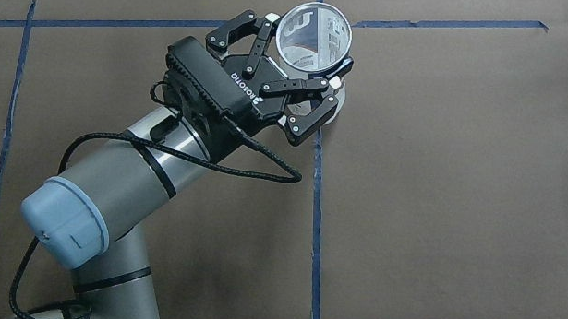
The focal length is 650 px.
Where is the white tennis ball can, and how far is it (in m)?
(313, 37), 0.747 m
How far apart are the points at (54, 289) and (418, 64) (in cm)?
53.6
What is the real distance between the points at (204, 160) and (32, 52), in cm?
42.7
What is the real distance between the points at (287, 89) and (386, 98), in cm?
25.8
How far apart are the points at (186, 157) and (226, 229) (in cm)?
25.0
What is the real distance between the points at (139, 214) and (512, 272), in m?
0.46
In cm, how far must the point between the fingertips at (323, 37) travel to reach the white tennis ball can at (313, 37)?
7.1
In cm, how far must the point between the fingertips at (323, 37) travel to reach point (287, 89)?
8.4
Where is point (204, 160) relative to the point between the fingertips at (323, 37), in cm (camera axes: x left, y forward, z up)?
10.7, -9.2, -12.1
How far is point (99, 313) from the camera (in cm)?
61.3
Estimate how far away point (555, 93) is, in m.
0.86
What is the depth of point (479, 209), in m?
0.81
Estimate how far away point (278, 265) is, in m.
0.78
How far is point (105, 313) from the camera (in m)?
0.61
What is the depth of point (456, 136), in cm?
84.0
